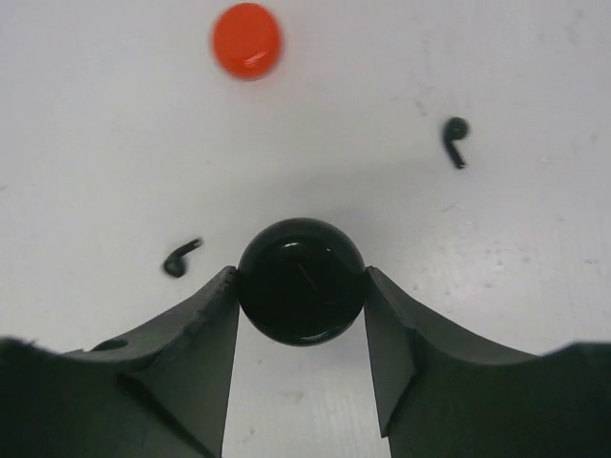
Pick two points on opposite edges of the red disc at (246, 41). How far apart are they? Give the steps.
True size ~ 4.8 cm
Endpoints: (212, 41), (281, 41)
Apparent size = 281 - 212 = 69 px
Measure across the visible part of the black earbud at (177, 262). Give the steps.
True size ~ 2.6 cm
Endpoints: (170, 275), (189, 242)
Apparent size = sqrt((189 - 170)**2 + (275 - 242)**2) = 38 px
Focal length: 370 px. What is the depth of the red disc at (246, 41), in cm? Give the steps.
Distance from the camera = focal length * true size / apparent size = 370 * 4.8 / 69 = 25.7 cm
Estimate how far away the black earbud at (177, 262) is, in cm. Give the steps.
Distance from the camera = focal length * true size / apparent size = 370 * 2.6 / 38 = 25.3 cm
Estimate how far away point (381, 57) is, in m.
0.249
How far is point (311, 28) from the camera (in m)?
0.258
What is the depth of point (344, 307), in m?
0.132
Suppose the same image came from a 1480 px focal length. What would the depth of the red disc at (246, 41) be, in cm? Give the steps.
Distance from the camera = focal length * true size / apparent size = 1480 * 4.8 / 69 = 103.0 cm
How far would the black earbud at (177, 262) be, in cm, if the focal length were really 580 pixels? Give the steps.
Distance from the camera = focal length * true size / apparent size = 580 * 2.6 / 38 = 39.7 cm
